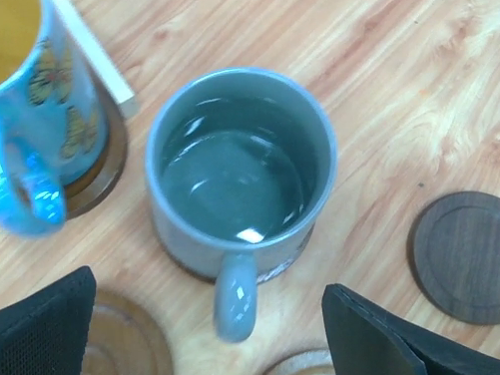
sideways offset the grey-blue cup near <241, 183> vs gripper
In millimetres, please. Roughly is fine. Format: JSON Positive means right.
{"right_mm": 18}
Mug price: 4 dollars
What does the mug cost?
The mug costs 4 dollars.
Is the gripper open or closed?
Open
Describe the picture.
A grey-blue mug sits on a coaster on a light wood-grain table, with a blue butterfly-patterned mug to the left, other round coasters around, and two dark gripper fingers at the bottom.
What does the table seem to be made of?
Light wood
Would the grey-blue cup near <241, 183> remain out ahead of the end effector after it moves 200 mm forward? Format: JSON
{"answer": false}
